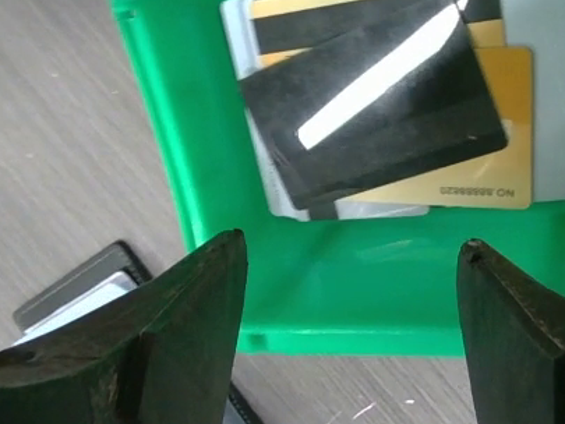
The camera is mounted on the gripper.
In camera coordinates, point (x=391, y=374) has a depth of 27.4 cm.
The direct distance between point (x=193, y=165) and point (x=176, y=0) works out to 5.8 cm.
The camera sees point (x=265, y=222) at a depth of 24.6 cm.
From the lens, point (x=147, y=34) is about 20.7 cm away.
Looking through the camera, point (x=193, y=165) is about 22.4 cm away.
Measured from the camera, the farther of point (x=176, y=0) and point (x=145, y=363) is point (x=176, y=0).
